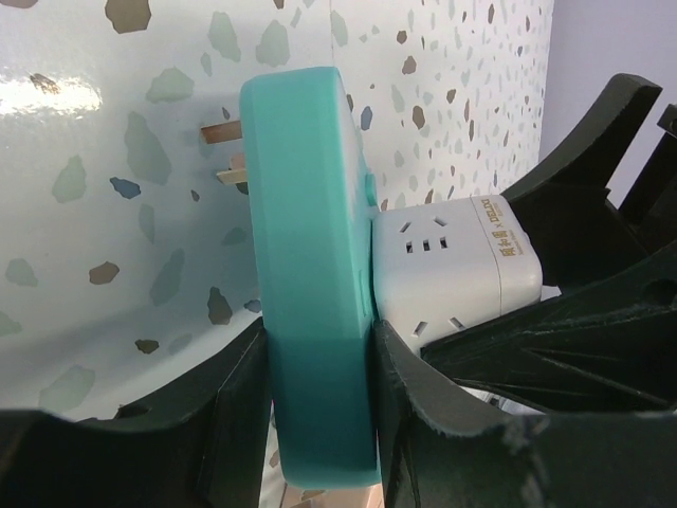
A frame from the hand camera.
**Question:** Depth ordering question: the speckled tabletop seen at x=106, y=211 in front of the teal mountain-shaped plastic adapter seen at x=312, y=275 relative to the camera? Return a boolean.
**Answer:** False

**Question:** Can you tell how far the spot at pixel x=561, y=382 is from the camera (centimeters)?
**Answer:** 15.0

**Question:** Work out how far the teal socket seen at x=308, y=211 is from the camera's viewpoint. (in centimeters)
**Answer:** 12.1

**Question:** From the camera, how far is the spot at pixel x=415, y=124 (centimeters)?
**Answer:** 31.2

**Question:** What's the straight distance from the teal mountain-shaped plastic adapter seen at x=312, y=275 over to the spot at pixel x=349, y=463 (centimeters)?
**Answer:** 5.9

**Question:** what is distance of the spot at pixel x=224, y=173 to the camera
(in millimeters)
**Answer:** 164

